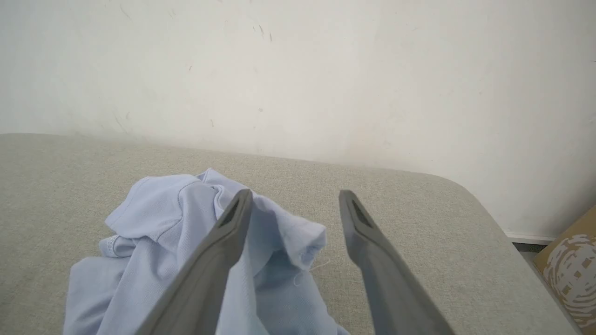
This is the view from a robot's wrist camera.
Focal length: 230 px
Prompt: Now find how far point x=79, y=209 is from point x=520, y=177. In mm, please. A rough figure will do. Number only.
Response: 889

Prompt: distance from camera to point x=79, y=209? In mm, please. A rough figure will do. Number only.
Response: 290

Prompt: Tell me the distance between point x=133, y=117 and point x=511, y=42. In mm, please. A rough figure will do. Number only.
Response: 834

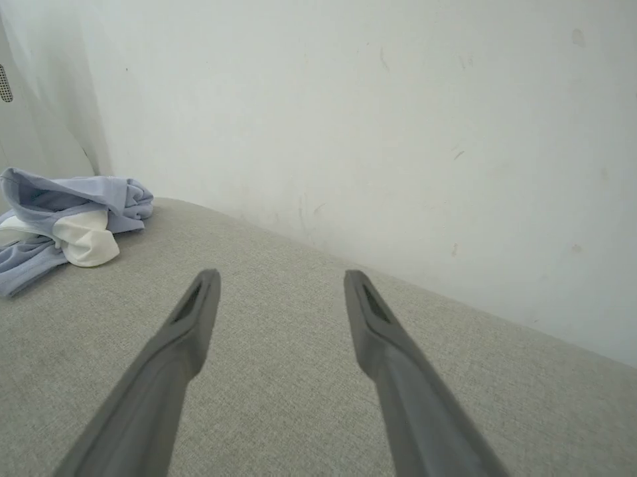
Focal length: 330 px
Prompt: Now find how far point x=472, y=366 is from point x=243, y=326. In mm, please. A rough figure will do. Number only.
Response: 178

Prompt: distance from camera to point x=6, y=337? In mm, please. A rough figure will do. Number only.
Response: 228

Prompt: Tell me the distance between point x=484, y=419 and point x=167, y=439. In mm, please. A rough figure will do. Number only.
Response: 214

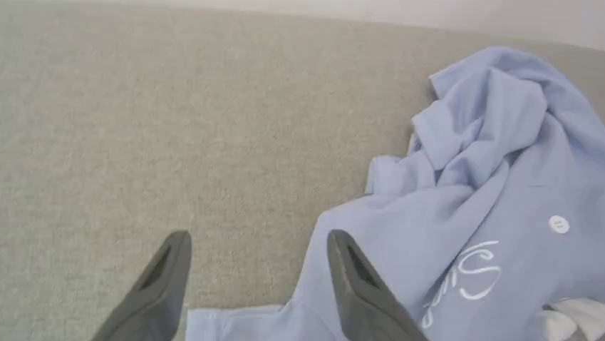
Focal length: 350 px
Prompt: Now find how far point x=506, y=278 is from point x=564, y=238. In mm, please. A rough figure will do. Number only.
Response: 58

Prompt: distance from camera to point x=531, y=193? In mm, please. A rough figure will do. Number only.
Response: 243

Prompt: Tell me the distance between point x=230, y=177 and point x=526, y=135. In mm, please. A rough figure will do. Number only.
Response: 219

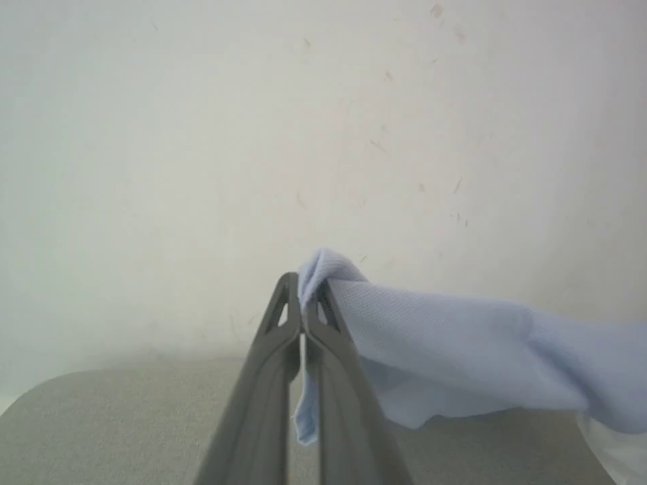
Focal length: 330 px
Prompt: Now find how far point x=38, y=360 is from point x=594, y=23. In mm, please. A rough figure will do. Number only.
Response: 1080

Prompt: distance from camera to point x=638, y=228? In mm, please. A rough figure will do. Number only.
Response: 640

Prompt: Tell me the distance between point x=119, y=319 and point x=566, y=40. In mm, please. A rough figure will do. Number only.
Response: 844

